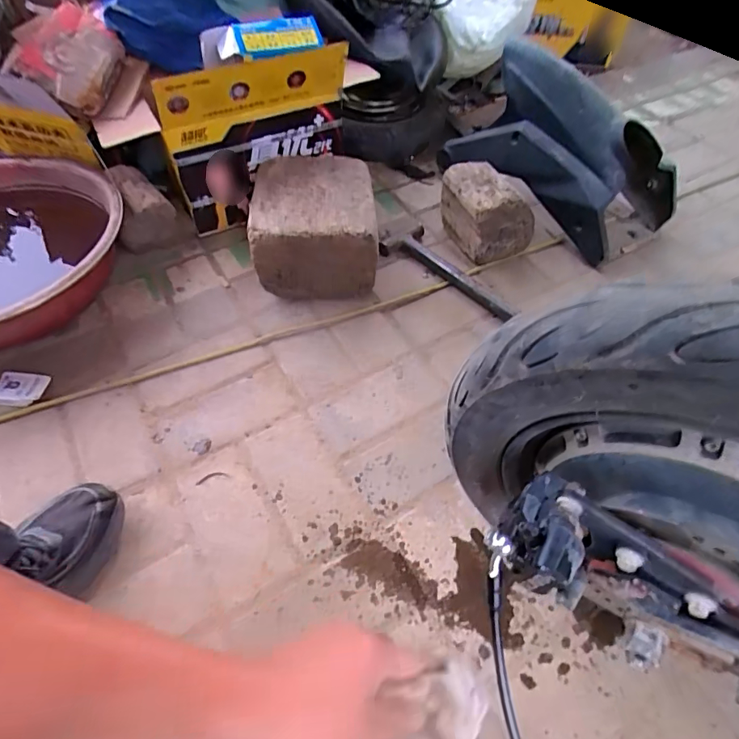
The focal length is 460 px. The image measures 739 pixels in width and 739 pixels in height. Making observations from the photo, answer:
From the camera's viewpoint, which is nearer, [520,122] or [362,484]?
[362,484]

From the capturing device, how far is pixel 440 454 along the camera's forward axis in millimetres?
614

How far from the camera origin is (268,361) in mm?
700

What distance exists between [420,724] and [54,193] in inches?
34.92

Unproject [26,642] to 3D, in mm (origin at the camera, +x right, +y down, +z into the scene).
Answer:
(-175, 139, 233)

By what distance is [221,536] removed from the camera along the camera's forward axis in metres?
0.553

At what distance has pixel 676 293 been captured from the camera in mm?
254

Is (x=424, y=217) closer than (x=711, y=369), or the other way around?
(x=711, y=369)

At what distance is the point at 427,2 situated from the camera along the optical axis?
35.28 inches

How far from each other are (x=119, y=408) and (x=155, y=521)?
17.8 cm

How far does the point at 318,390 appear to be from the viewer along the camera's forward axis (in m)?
0.669

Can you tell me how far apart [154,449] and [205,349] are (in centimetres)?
16.7

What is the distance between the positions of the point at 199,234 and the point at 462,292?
485 millimetres

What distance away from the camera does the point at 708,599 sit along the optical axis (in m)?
0.284

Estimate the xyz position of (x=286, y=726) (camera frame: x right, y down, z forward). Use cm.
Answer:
(-4.7, 20.3, 26.0)

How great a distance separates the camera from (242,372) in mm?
686

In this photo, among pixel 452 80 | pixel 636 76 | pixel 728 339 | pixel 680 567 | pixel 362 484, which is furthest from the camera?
pixel 636 76

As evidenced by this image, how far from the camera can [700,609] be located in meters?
0.284

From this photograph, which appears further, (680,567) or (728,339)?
(680,567)

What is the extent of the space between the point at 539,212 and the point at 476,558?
69.2 centimetres

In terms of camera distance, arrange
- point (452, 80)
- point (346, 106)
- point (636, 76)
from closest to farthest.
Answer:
point (346, 106), point (452, 80), point (636, 76)

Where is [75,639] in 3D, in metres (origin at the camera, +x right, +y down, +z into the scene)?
(-0.157, 0.144, 0.245)

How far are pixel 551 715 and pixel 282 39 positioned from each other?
2.862 ft
